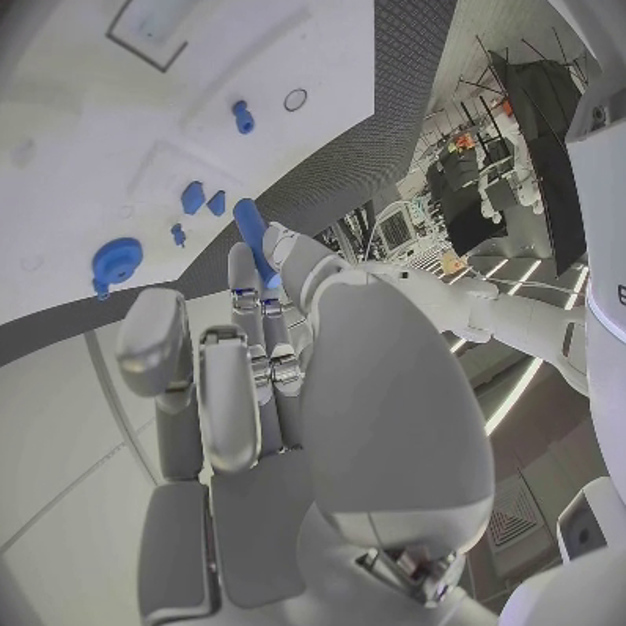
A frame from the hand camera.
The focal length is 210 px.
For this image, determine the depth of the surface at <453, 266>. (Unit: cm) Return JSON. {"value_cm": 324.8}
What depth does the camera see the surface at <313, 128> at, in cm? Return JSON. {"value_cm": 19.8}
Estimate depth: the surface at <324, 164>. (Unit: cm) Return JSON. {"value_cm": 28.5}
